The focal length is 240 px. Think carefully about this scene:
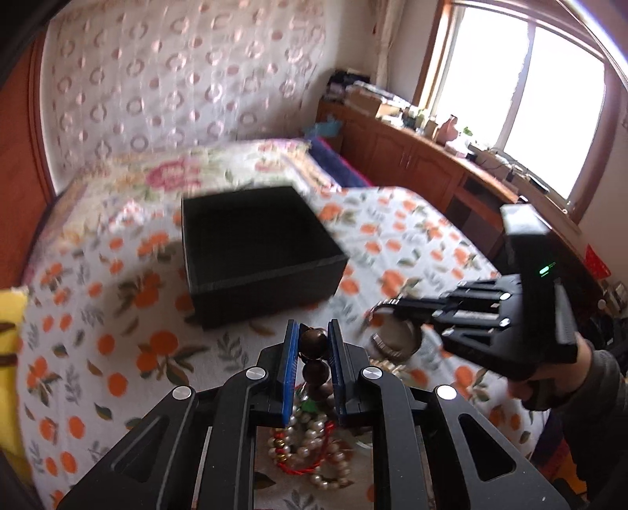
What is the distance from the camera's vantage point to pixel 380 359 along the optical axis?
19.7 centimetres

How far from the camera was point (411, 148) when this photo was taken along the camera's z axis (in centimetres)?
129.9

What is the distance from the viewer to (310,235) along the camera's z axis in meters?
0.247

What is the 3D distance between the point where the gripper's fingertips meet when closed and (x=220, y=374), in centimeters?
9.2

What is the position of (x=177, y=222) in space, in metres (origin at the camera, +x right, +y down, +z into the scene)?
(-0.173, -0.057, 0.270)

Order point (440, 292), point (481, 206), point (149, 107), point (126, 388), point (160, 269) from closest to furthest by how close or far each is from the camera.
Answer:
point (126, 388) < point (160, 269) < point (440, 292) < point (481, 206) < point (149, 107)

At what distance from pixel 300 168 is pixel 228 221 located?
93.4cm

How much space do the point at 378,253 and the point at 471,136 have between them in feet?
5.154

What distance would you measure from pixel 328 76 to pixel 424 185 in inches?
55.82

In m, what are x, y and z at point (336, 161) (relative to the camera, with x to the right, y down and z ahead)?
(0.121, -0.561, 1.192)

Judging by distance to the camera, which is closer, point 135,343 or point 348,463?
point 348,463

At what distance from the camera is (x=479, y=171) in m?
1.058

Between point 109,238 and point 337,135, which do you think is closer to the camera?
point 109,238

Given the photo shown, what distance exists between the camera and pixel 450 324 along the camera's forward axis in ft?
0.562

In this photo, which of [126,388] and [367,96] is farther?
[367,96]

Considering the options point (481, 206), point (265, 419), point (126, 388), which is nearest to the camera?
point (265, 419)

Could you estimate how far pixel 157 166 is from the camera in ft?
2.999

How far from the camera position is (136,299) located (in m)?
0.188

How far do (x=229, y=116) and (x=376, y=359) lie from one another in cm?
209.0

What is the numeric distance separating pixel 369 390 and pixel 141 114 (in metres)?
2.111

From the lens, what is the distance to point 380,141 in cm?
149.2

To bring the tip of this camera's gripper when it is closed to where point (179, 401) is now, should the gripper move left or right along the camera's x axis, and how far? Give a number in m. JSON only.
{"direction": "left", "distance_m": 0.040}

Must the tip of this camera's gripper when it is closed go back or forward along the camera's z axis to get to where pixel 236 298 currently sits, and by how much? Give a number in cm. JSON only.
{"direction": "forward", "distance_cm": 3.9}

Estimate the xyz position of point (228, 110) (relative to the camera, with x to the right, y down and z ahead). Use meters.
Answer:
(-0.695, -1.280, 1.581)

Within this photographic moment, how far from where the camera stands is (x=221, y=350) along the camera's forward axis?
178 millimetres

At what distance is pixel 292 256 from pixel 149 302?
157mm

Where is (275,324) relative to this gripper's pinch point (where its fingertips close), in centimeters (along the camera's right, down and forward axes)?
(-3.3, 1.5, 7.4)
